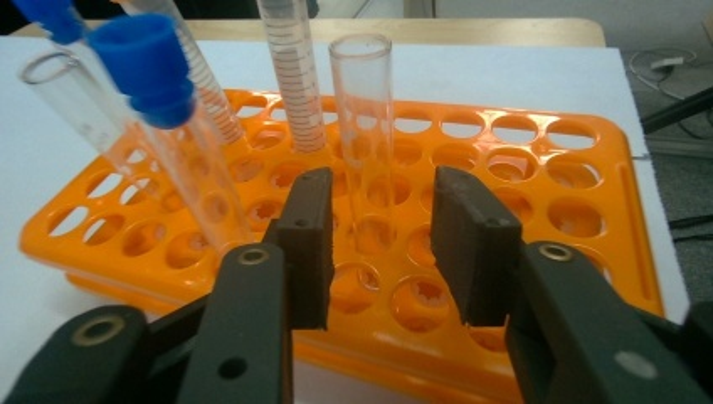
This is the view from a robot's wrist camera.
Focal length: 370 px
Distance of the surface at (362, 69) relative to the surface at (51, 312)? 20.7 cm or so.
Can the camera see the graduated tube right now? Yes
